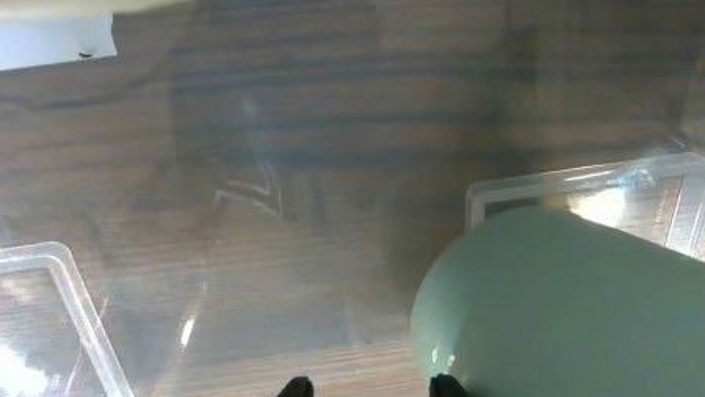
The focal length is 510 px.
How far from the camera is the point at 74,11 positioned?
106 millimetres

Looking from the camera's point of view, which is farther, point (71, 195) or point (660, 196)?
point (660, 196)

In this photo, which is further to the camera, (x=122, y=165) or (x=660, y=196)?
(x=660, y=196)

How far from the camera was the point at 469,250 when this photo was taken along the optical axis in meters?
0.134

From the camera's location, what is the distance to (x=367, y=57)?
0.388ft

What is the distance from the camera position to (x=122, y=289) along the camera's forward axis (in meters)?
0.137

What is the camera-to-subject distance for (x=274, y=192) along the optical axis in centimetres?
13.0

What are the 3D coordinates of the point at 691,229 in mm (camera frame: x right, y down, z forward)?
(107, 10, 155)

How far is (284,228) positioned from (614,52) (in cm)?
9.5

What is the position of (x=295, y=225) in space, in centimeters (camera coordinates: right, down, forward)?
(-1.5, 0.7, 13.5)

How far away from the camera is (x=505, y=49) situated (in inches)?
4.78

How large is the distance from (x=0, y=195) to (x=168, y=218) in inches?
1.45

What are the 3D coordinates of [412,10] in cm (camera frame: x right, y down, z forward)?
(1.4, -4.2, 11.5)

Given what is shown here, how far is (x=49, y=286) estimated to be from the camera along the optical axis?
0.133 m

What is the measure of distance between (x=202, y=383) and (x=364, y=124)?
9.4cm

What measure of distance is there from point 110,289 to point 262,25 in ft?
0.261

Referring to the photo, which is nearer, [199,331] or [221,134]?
[221,134]

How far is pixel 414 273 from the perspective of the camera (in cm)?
14.8

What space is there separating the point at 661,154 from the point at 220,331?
0.448ft

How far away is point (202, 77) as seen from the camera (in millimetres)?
116

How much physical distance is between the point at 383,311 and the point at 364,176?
4.5 centimetres
